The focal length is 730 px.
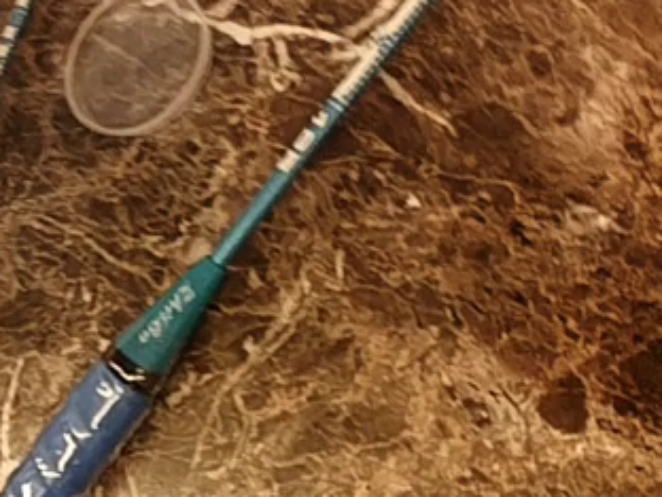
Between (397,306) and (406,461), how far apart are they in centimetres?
4.8

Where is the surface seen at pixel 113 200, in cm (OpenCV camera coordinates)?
(-8.3, -1.9, 27.2)

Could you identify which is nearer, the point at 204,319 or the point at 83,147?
the point at 204,319

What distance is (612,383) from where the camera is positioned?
204mm

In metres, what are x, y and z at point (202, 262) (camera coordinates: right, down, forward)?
(-0.042, 0.004, 0.236)

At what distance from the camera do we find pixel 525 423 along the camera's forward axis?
211 millimetres

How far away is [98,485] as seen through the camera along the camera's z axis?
0.25 m

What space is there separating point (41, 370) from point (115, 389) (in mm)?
59

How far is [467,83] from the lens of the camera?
0.771 ft

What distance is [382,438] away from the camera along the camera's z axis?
0.22m

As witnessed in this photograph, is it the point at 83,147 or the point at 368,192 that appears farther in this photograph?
the point at 83,147

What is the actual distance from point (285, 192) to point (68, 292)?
0.317 ft

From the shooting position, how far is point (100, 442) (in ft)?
0.76

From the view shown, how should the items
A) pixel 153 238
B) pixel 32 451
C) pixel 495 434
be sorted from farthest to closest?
1. pixel 153 238
2. pixel 32 451
3. pixel 495 434

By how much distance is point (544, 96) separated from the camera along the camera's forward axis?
0.743ft

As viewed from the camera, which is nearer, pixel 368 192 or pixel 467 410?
pixel 467 410

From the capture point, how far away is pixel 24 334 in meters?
0.28

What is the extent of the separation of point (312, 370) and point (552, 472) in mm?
83

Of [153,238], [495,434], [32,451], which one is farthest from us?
[153,238]

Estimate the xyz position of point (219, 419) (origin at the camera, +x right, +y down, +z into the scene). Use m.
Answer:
(-0.038, 0.058, 0.241)

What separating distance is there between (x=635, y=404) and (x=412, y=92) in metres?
0.12

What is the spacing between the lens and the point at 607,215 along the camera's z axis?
0.702 feet

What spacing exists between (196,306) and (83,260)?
0.214 ft
